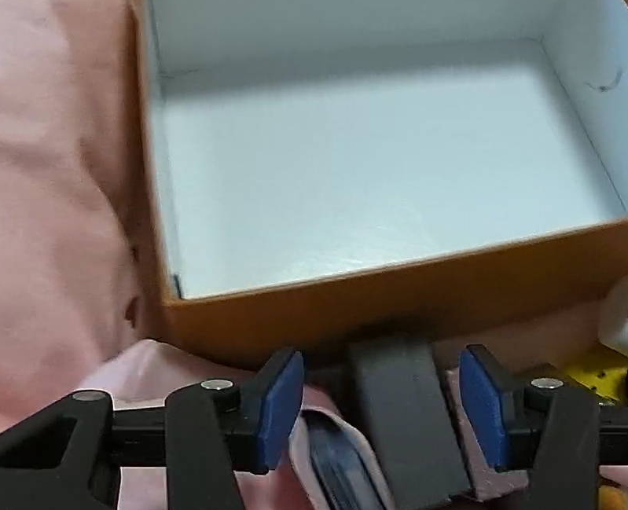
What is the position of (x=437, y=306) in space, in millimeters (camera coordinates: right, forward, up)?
(54, 254, -23)

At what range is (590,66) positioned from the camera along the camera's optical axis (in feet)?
1.20

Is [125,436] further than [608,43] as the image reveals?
No

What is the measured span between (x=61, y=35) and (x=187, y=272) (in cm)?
14.3

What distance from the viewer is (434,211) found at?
354 millimetres

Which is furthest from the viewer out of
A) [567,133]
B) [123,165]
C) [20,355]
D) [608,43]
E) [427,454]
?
[567,133]

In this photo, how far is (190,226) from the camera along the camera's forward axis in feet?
1.09

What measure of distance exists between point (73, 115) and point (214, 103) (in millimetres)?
142

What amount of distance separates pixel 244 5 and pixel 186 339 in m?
0.22

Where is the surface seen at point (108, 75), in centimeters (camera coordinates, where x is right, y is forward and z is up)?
(-10.7, 27.9, 8.9)

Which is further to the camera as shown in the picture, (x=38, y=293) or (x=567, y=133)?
(x=567, y=133)

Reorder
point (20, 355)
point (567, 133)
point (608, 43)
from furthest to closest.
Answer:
point (567, 133)
point (608, 43)
point (20, 355)

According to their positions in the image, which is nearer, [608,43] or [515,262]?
[515,262]

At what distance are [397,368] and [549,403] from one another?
14.5 cm

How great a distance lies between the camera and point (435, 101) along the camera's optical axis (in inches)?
15.31

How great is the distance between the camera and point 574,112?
0.40 metres

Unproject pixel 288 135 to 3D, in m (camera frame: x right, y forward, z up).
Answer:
(-0.017, 0.368, 0.075)

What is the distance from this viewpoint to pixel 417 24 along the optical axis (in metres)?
0.39

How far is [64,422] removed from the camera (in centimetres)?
9.1

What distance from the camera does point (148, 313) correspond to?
267mm

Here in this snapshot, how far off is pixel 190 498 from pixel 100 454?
22 millimetres

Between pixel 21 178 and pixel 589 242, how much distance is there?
239mm

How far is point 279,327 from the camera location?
0.748 ft
